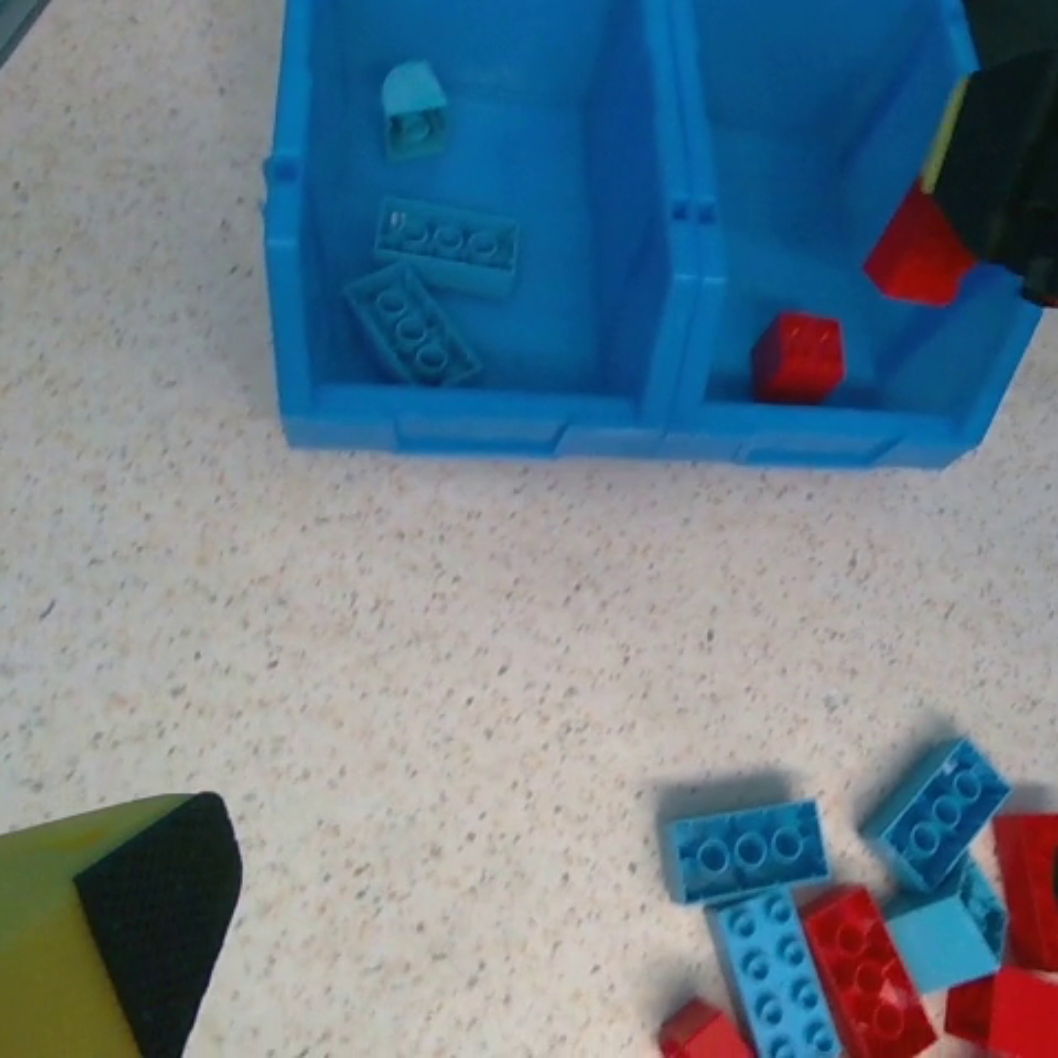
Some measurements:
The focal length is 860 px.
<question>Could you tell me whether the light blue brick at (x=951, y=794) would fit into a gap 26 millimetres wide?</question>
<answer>no</answer>
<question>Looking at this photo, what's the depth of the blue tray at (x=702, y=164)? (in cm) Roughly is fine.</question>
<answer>About 34 centimetres from the camera.</answer>
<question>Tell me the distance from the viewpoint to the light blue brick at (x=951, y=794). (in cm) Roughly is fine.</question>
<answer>Approximately 37 centimetres.</answer>
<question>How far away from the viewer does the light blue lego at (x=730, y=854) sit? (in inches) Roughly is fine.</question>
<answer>Approximately 13 inches.</answer>
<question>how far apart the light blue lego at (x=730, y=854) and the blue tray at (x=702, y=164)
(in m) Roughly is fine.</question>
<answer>It comes to 0.27 metres.</answer>
